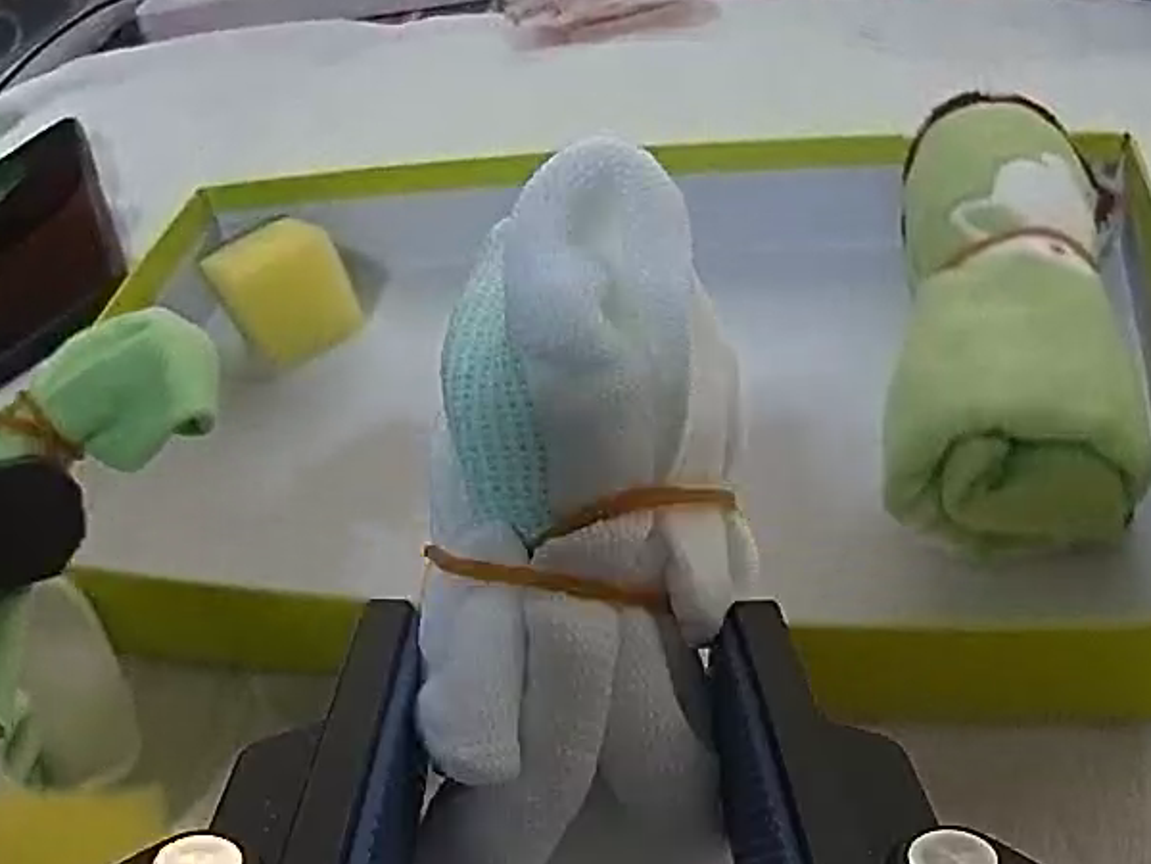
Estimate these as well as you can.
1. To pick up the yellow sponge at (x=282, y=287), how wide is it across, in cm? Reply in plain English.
The yellow sponge at (x=282, y=287) is roughly 3.4 cm across.
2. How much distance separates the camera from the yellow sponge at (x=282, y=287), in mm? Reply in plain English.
In camera coordinates, the yellow sponge at (x=282, y=287) has a depth of 317 mm.
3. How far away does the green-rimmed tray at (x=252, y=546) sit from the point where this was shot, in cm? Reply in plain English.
The green-rimmed tray at (x=252, y=546) has a depth from the camera of 28.0 cm.
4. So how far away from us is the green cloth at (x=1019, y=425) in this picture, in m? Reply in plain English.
The range from the camera to the green cloth at (x=1019, y=425) is 0.202 m.
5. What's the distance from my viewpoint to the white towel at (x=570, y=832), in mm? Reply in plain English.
In camera coordinates, the white towel at (x=570, y=832) has a depth of 103 mm.
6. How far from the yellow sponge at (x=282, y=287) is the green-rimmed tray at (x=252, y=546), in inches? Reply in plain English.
The yellow sponge at (x=282, y=287) lies at a distance from the green-rimmed tray at (x=252, y=546) of about 2.9 in.
